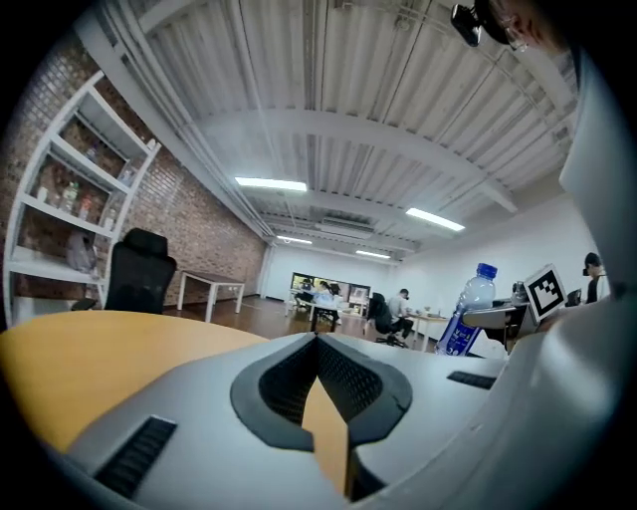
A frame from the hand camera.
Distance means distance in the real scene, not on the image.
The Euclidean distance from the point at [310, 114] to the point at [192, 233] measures 8 ft.
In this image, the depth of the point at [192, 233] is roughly 7 ft.
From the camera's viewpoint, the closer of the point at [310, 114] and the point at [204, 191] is the point at [310, 114].
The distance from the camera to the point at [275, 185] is 7 ft.
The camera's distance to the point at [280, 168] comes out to 8 ft.
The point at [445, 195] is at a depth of 7 ft.
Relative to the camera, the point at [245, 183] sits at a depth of 7 ft.
